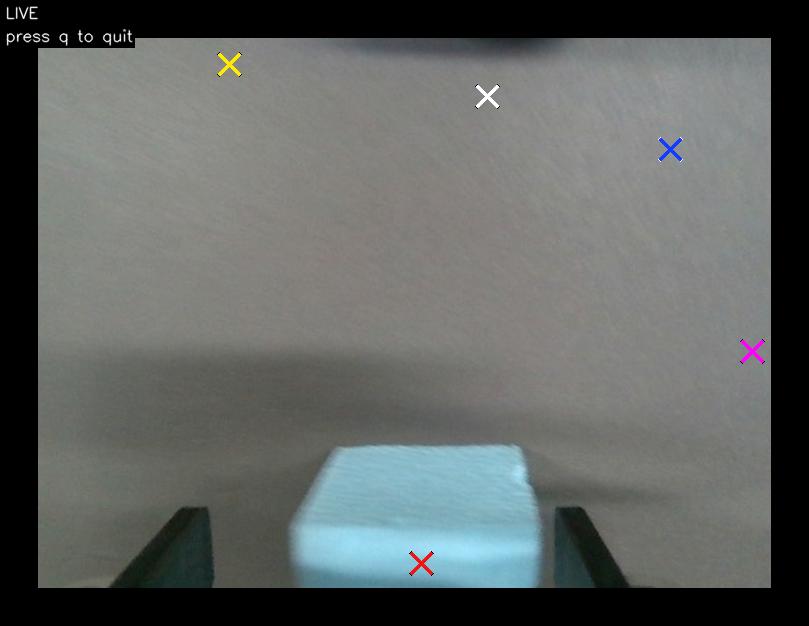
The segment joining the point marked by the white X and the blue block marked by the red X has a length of 0.137 meters.
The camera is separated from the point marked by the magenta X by 0.183 meters.
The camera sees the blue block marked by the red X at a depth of 0.136 meters.
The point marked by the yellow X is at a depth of 0.188 meters.
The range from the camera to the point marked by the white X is 0.183 meters.
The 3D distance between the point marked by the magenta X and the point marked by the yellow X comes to 0.190 meters.
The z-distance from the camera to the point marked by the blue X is 0.181 meters.
